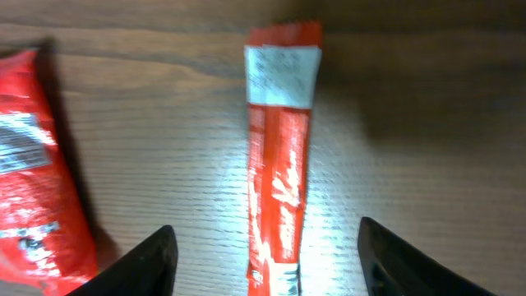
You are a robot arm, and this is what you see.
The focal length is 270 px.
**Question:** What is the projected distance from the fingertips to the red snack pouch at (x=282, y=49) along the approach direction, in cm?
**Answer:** 4.3 cm

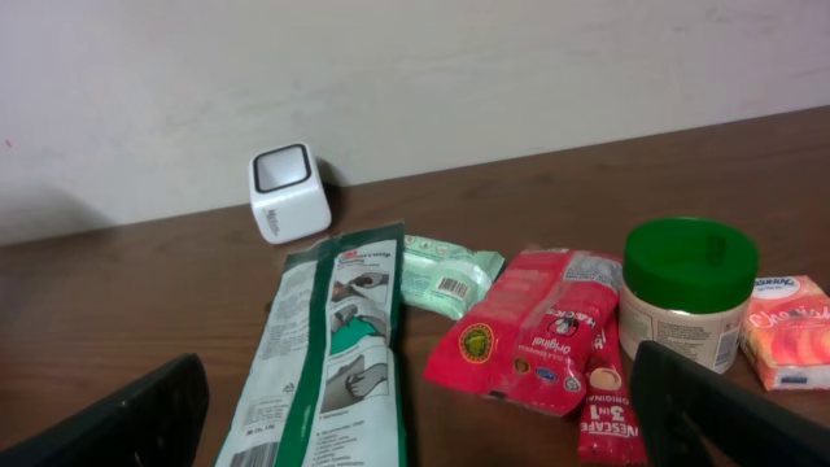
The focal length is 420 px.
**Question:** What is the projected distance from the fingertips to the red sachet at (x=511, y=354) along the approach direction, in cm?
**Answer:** 14.1 cm

